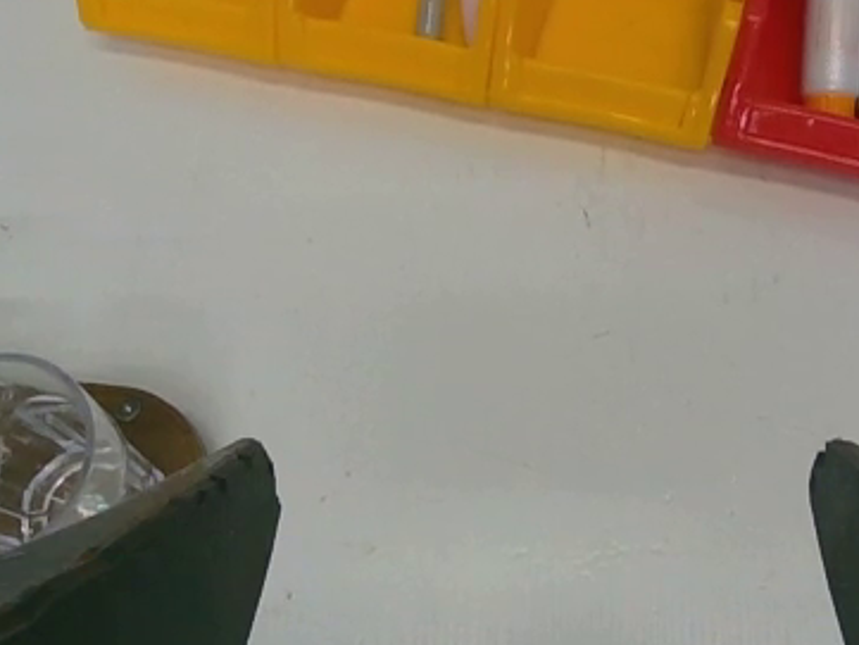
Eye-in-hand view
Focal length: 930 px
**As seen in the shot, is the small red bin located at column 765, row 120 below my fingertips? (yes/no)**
No

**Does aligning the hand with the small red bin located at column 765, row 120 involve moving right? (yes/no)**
Yes

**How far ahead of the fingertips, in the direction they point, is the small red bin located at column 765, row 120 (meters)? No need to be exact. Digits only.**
0.31

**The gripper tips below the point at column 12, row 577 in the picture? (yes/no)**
No

